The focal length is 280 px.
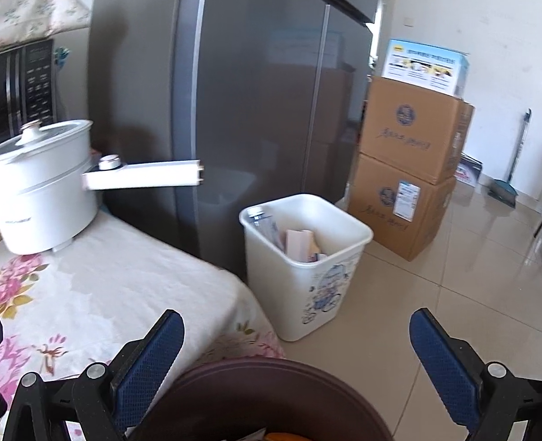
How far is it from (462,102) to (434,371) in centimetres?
90.9

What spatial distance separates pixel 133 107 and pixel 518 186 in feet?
9.049

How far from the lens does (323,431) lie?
0.291m

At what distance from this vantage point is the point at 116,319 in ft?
0.903

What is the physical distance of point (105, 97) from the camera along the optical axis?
24.74 inches

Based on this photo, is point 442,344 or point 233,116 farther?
point 233,116

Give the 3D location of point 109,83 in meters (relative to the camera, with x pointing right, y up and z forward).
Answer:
(-0.441, 0.369, 0.591)

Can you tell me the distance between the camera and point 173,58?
420 mm

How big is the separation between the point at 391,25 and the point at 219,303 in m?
2.812

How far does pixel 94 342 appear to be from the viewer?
0.242 metres

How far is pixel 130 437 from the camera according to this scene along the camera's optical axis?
171 mm

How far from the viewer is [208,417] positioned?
0.294m

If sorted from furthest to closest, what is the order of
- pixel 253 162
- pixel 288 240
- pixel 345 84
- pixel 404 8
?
pixel 404 8
pixel 345 84
pixel 288 240
pixel 253 162

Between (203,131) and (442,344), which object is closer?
(442,344)

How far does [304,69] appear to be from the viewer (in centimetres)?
63.8

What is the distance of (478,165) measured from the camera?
5.888ft

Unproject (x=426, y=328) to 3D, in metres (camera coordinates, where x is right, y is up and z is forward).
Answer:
(0.056, -0.039, 0.084)

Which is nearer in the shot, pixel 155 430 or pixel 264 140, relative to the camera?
pixel 155 430

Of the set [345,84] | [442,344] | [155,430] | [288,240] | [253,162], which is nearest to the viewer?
[442,344]

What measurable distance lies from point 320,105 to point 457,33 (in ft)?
7.016

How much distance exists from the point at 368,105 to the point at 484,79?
1804 mm

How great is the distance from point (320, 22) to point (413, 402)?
3.176ft

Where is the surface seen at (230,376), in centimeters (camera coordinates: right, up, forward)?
(-4.9, -17.3, 27.4)
